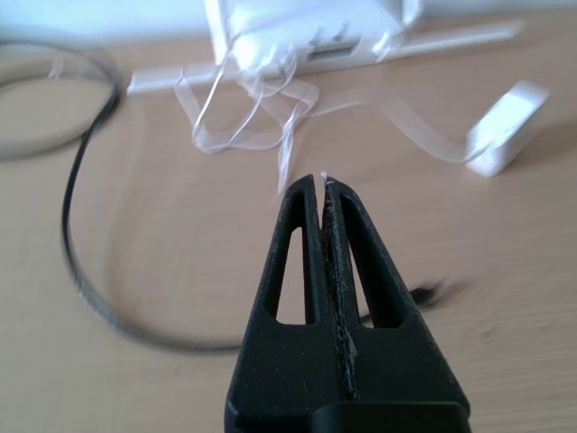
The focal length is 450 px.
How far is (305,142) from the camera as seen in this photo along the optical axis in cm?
44.3

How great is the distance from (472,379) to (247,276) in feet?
0.55

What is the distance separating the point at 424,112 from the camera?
1.561 ft

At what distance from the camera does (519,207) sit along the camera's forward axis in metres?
0.38

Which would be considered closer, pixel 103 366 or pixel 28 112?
pixel 103 366

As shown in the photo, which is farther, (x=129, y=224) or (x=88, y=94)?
(x=88, y=94)

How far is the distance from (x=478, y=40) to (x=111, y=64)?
47.0 cm

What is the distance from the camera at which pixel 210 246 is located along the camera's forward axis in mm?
349

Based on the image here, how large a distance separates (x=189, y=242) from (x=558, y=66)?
1.597ft

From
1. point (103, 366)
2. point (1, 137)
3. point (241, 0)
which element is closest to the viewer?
point (103, 366)

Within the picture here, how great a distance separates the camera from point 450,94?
0.50 meters

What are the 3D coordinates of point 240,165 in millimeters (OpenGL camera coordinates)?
(-46, 49, -421)

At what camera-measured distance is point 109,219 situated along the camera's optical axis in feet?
1.18

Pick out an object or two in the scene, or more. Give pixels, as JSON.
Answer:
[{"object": "adapter", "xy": [504, 128]}]

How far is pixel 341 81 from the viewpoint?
0.52 meters

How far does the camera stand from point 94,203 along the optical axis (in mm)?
374

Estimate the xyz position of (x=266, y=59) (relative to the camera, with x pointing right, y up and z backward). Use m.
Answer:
(-0.027, 0.184, -0.515)

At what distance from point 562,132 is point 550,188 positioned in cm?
9.6
